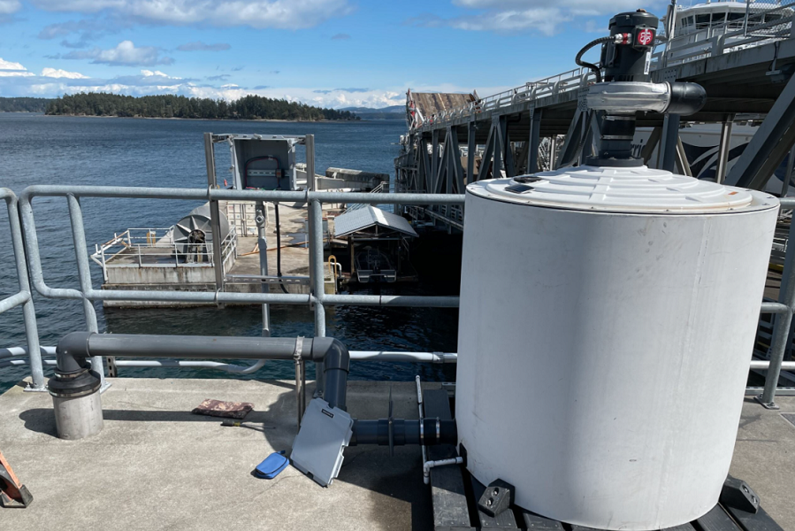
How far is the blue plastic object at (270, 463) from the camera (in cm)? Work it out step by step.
Edges: (255, 476), (285, 451)
Real size ≈ 22.3 cm
Size in the image = sqrt((285 - 255)^2 + (476 - 451)^2) = 39 px
Focal length ≈ 550 px
Depth = focal length * real size / size in the image = 550 * 22.3 / 39 = 314.5 cm
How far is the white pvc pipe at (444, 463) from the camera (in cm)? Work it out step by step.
Edges: (423, 481), (462, 457)
Real size ≈ 24.5 cm
Size in the image = sqrt((462 - 423)^2 + (481 - 457)^2) = 46 px
Depth = focal length * real size / size in the image = 550 * 24.5 / 46 = 292.9 cm
